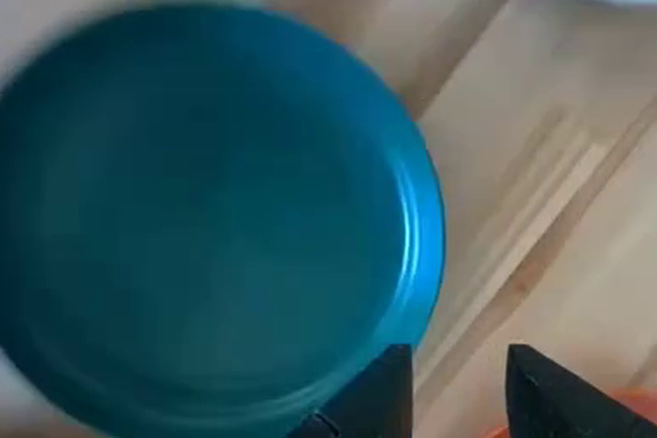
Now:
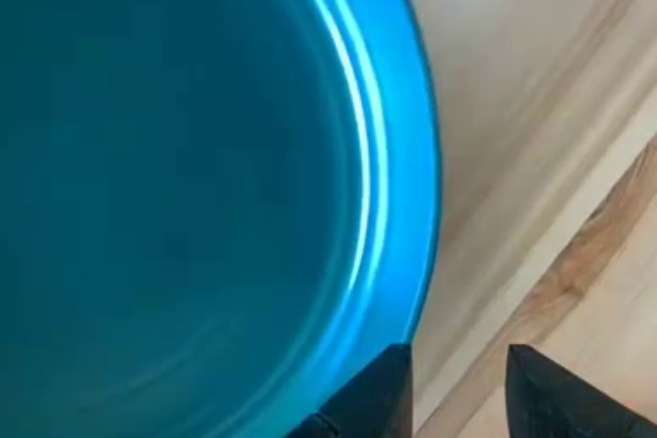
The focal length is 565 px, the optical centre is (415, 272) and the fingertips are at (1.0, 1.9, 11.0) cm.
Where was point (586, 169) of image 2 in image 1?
[528, 223]
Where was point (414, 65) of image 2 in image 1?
[428, 174]
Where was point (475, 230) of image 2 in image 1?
[464, 257]
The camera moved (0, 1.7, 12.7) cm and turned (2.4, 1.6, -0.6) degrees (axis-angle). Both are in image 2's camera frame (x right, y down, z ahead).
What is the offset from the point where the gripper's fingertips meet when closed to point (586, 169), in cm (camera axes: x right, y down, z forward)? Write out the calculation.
Match in image 1: (528, 223)
Lens distortion: small
With the camera's turn undone = (528, 223) rotated by (-2.4, -1.6, 0.6) degrees = (512, 248)
Disparity in y = 248 - 169 = 79 px
Pixels from centre = 248 - 272 = -24 px
Depth = (focal length · move down - pixels from centre · move ahead) / disparity = (565 · 1.7 - (-24) · 12.7) / 79 = (960.5 - (-304.8)) / 79 = 1265.3 / 79 = 16.0 cm
Right of the camera = (x - centre x) · depth / focal length = (586 - 415) · 16.0 / 565 = 4.8 cm
Down from the camera = (y - centre y) · depth / focal length = (169 - 272) · 16.0 / 565 = -2.9 cm
Offset = (right, down, depth) - fingertips = (4.8, -2.9, 16.0) - (1.0, 1.9, 11.0) = (3.8, -4.8, 5.0) cm
Is that point where the fingertips would close? no
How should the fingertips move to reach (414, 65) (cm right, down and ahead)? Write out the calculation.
Match in image 1: (428, 174)
Lens distortion: small
With the camera's turn undone = (428, 174) rotated by (-2.4, -1.6, 0.6) degrees = (413, 198)
Disparity in y = 198 - 65 = 133 px
Pixels from centre = 198 - 272 = -74 px
Depth = (focal length · move down - pixels from centre · move ahead) / disparity = (565 · 1.7 - (-74) · 12.7) / 133 = (960.5 - (-939.8)) / 133 = 1900.3 / 133 = 14.3 cm
Right of the camera = (x - centre x) · depth / focal length = (414 - 415) · 14.3 / 565 = 0.0 cm
Down from the camera = (y - centre y) · depth / focal length = (65 - 272) · 14.3 / 565 = -5.2 cm
Offset = (right, down, depth) - fingertips = (0.0, -5.2, 14.3) - (1.0, 1.9, 11.0) = (-1.0, -7.1, 3.3) cm
Is that point where the fingertips would close? no
